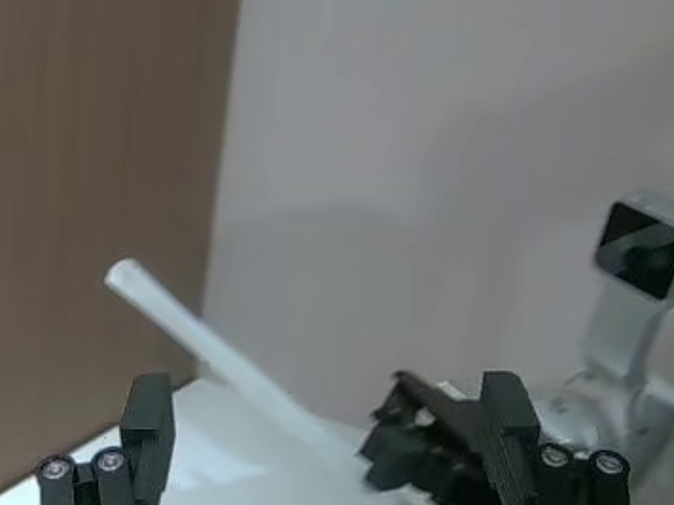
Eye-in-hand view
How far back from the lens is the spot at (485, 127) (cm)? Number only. 75.0
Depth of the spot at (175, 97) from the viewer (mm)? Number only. 690
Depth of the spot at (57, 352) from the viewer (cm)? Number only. 61.7
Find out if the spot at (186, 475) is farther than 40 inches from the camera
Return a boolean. False
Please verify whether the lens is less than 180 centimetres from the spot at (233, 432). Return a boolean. True
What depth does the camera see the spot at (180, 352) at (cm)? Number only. 82.0
